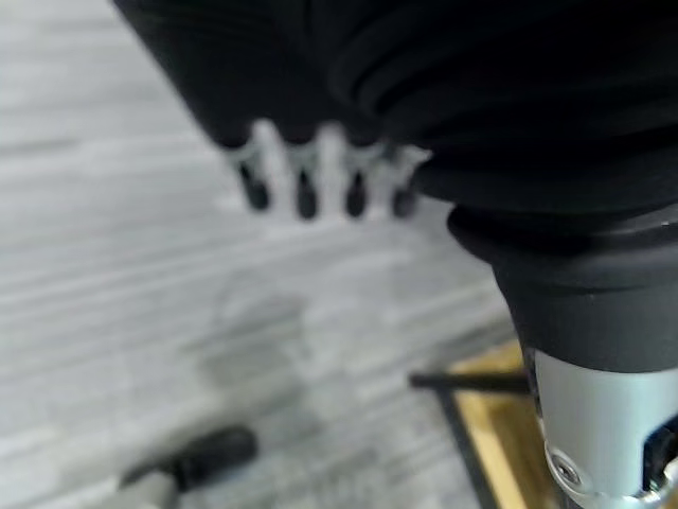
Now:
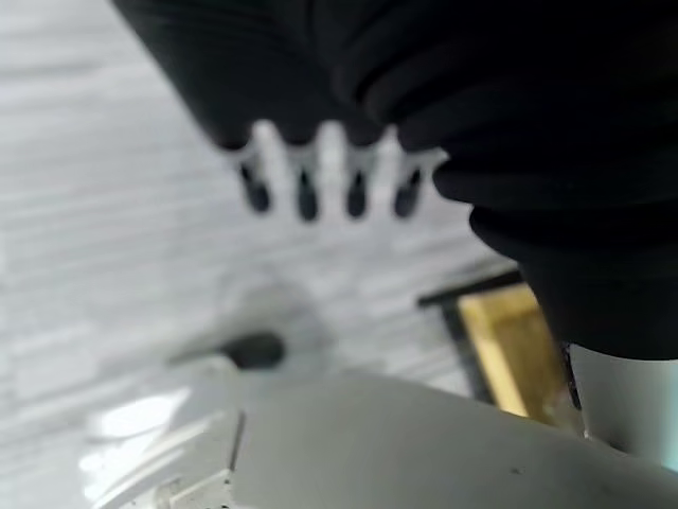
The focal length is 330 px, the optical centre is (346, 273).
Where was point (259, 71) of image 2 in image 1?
on the gripper
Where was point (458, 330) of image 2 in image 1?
[453, 409]
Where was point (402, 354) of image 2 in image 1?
[393, 441]
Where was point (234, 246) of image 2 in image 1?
[212, 328]
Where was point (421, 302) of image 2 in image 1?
[414, 382]
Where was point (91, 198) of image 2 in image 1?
[59, 284]
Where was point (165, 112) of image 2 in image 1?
[143, 186]
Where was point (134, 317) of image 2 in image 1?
[98, 417]
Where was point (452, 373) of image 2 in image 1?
[449, 460]
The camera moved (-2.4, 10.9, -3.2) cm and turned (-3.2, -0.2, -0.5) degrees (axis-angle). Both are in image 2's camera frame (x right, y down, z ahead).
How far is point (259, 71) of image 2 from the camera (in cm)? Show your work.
Same point in image 1: it moves with the camera, so can't triangulate
Depth by eye ~ 8.7 cm
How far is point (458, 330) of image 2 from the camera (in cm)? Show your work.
Same point in image 1: (453, 409)
Lens distortion: small
Without the rotation = (453, 409) rotated by (3.2, 0.2, 0.5) degrees = (451, 389)
Disparity in y = 389 - 330 = 59 px
Pixels from centre = 389 - 273 = 116 px
Depth = (focal length * move down - pixels from centre * move ahead) / disparity = (330 * 10.9 - 116 * (-3.2)) / 59 = (3597 - (-371.2)) / 59 = 3968.2 / 59 = 67.3 cm
